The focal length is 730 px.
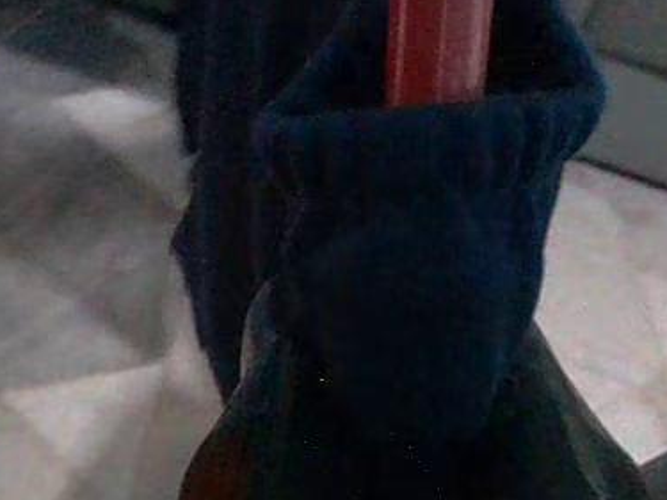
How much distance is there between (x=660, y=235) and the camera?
1.049m

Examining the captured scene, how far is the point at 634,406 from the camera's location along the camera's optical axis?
86.8 centimetres

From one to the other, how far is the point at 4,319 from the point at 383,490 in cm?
84.5

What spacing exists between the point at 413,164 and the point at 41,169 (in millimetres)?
973

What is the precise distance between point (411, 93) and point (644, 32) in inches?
36.75

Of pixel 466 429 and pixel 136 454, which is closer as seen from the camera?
pixel 466 429

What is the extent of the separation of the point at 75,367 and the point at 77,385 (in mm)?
23

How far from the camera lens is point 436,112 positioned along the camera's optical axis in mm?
56

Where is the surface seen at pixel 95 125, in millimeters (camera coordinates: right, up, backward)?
(-331, 172, -1005)

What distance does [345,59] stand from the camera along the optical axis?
0.227ft

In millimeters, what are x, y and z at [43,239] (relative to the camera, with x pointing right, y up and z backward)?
(-354, 13, -882)

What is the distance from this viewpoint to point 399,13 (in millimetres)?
61

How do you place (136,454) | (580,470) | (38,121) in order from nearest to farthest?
(580,470) → (136,454) → (38,121)

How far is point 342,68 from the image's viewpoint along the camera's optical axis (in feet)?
0.227

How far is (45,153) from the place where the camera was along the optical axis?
3.155 feet

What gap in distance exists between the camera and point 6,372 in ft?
2.548

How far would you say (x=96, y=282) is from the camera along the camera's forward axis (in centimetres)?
85.7

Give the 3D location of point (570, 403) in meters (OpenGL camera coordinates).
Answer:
(0.020, -0.013, -0.061)

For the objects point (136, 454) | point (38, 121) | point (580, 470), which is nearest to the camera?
point (580, 470)

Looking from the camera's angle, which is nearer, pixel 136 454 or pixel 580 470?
pixel 580 470

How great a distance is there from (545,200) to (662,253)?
1.065 meters

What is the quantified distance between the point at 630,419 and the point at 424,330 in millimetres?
895
